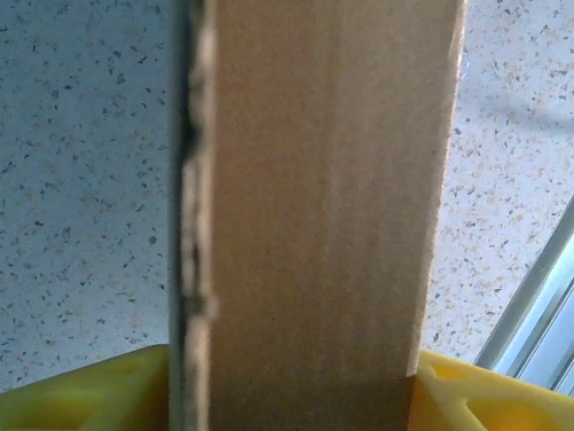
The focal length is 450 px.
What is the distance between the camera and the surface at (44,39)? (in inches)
About 6.8 inches.
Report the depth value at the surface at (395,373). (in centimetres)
Roughly 7.4 centimetres.
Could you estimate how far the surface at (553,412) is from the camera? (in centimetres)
Approximately 6.6 centimetres.
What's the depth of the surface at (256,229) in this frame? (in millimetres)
Approximately 64 millimetres.
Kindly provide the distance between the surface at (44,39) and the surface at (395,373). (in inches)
It's about 7.0 inches.
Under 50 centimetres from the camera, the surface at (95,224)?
yes
